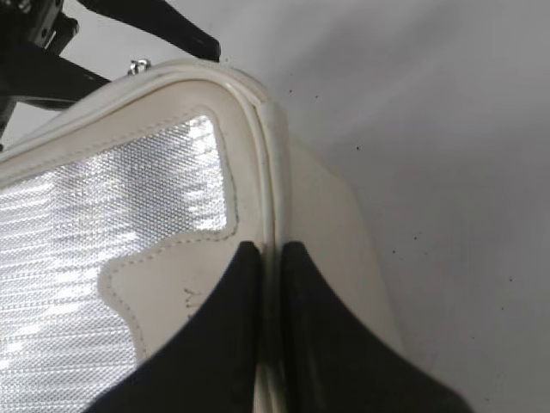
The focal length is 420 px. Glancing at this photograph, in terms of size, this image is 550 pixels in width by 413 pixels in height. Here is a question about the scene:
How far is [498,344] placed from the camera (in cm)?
20.7

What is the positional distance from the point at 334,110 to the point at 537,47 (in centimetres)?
10.9

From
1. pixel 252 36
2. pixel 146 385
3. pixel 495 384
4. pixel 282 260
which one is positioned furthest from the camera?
pixel 252 36

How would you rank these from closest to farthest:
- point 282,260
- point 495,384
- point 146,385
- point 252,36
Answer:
1. point 146,385
2. point 282,260
3. point 495,384
4. point 252,36

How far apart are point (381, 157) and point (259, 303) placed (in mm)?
165

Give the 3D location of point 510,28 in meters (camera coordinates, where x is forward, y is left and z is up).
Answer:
(0.222, -0.122, 0.085)

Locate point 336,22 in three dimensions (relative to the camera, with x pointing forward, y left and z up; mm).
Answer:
(271, -38, 107)

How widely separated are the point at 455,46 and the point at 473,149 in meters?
0.059

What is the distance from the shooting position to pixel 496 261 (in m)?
0.212

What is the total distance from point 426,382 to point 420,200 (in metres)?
0.181

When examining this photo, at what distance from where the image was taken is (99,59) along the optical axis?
1.245 ft

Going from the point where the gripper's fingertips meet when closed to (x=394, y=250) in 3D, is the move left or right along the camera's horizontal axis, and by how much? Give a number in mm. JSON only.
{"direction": "right", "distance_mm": 66}

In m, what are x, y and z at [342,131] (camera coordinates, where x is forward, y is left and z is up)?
(0.258, -0.040, 0.037)

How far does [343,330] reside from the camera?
7.6 centimetres

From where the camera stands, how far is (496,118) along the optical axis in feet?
0.722

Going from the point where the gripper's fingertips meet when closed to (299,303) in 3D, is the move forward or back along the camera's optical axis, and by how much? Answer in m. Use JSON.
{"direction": "back", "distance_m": 0.035}

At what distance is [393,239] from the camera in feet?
0.772

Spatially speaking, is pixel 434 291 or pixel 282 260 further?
pixel 434 291

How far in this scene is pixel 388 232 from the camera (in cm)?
23.7

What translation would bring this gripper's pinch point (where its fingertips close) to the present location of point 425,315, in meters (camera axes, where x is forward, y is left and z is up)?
(0.102, -0.079, -0.040)

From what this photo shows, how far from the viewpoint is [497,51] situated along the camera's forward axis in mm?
224

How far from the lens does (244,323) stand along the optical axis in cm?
7.9

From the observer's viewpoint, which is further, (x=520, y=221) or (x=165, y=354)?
(x=520, y=221)

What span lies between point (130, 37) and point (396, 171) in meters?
0.259

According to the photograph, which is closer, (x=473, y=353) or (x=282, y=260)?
(x=282, y=260)

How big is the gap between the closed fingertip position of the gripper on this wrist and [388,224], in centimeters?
13.3
